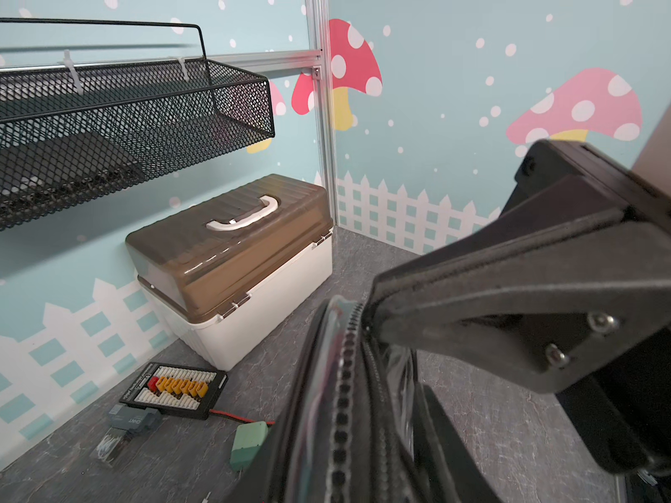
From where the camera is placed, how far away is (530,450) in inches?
14.84

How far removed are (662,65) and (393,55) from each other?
17.77 inches

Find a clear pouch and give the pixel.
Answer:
[343, 413]

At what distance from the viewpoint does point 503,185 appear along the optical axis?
1.889 feet

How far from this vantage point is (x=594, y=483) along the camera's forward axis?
0.34 metres

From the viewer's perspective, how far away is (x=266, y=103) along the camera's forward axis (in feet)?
1.44

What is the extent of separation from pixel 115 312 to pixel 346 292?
425 millimetres

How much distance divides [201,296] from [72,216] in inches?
8.68

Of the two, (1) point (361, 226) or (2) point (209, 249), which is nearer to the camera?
(2) point (209, 249)

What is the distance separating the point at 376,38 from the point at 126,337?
75.5 centimetres

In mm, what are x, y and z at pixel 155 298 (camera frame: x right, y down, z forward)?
(-290, 71, 491)

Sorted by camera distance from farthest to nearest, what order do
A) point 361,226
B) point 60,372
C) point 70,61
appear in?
point 361,226 → point 60,372 → point 70,61

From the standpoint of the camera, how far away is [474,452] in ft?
1.26

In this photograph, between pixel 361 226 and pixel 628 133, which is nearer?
pixel 628 133

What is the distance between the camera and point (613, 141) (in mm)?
434

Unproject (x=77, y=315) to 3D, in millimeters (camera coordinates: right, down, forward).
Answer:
(-402, 94, 487)

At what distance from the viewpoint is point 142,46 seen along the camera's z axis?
44.3cm

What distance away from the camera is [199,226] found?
1.584 feet
